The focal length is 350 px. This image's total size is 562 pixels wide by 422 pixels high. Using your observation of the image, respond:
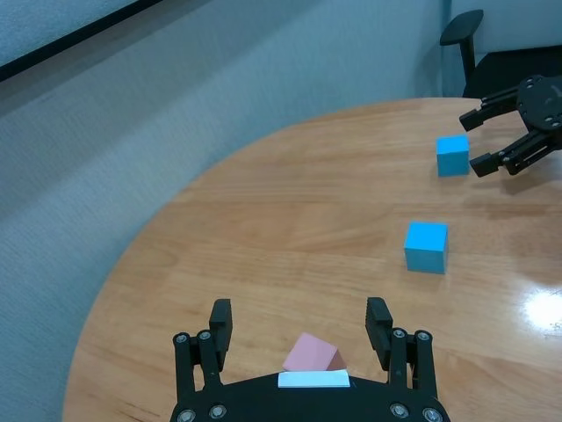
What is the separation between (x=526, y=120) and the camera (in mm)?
302

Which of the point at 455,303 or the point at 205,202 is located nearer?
the point at 455,303

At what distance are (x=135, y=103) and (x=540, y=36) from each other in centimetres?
128.2

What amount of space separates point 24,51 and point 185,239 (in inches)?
10.70

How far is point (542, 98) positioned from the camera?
304 millimetres

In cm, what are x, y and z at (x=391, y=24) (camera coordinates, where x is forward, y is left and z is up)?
(95.3, -31.9, 53.0)

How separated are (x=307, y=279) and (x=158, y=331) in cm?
16.2

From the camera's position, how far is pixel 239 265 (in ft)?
1.249

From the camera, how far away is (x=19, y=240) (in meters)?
0.406

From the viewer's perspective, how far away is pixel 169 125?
522 mm

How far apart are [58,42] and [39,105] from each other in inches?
2.92

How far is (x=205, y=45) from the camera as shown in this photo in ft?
1.777

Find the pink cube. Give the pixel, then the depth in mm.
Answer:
[312,354], 241 mm

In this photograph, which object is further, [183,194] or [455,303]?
[183,194]

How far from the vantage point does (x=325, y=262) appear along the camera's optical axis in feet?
1.118

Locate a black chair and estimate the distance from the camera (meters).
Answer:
[462,35], 1.014 meters

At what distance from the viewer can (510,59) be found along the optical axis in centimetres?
113.6

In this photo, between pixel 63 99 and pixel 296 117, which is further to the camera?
pixel 296 117

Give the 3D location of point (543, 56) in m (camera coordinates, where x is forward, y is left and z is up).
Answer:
(1.075, -0.840, 0.496)
